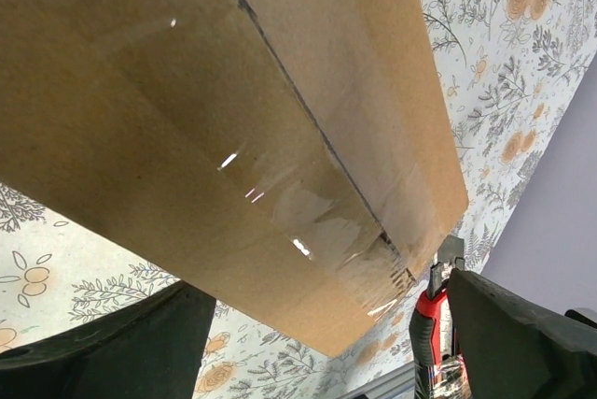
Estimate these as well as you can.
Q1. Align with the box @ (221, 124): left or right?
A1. Left!

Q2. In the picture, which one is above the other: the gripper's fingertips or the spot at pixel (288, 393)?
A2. The gripper's fingertips

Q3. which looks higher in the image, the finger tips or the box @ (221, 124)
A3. The box @ (221, 124)

